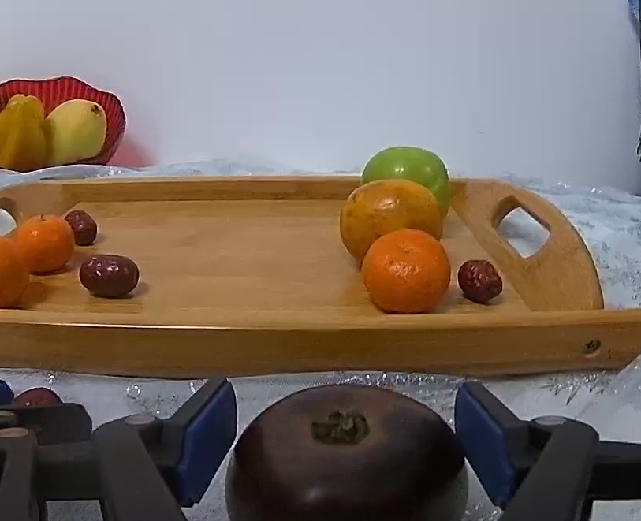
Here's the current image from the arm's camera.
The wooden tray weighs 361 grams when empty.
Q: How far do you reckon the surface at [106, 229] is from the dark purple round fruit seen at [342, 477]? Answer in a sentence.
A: My estimate is 32.4 centimetres.
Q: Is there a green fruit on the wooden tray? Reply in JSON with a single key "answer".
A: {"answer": "yes"}
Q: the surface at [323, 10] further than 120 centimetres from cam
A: No
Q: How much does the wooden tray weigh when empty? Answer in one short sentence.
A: The wooden tray weighs 361 grams when empty.
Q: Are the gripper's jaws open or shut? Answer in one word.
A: Open
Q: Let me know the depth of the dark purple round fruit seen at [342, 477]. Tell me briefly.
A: Depth: 10.8 centimetres.
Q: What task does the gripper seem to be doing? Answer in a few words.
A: Picking up a dark round fruit
